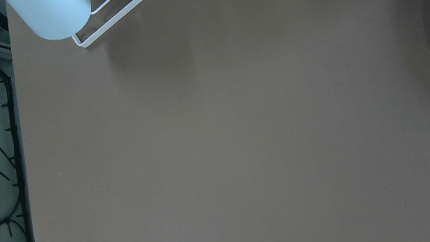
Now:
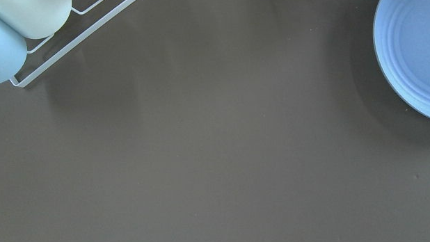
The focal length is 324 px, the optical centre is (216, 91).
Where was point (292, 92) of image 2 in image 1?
[355, 52]
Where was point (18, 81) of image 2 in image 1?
[80, 41]
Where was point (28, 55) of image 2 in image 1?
[90, 16]
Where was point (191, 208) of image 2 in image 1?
[245, 168]
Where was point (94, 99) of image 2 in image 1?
[151, 59]
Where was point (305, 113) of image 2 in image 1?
[369, 74]
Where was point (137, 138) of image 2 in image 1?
[192, 97]
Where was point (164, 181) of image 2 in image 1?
[218, 140]
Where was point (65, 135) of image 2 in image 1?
[124, 94]
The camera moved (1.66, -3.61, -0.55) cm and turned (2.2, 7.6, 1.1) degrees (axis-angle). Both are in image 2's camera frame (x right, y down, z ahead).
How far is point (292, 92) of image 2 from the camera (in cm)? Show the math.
In image 1: (355, 52)
Lens distortion: small
Corrected for the turn = (355, 52) rotated by (-2.2, -7.6, -1.1) degrees = (306, 64)
Parallax in y = 64 - 92 = -28 px
Pixels from centre = 64 - 91 = -27 px
Depth = (focal length * move down - pixels from centre * move ahead) / parallax = (324 * (-3.61) - (-27) * (-0.55)) / (-28) = (-1169.64 - 14.85) / (-28) = -1184.49 / (-28) = 42.3 cm
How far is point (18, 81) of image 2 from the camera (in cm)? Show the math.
In image 1: (80, 41)
Lens distortion: small
Corrected for the turn = (80, 41) rotated by (-2.2, -7.6, -1.1) degrees = (26, 54)
Parallax in y = 54 - 81 = -27 px
Pixels from centre = 54 - 91 = -37 px
Depth = (focal length * move down - pixels from centre * move ahead) / parallax = (324 * (-3.61) - (-37) * (-0.55)) / (-27) = (-1169.64 - 20.35) / (-27) = -1189.99 / (-27) = 44.1 cm
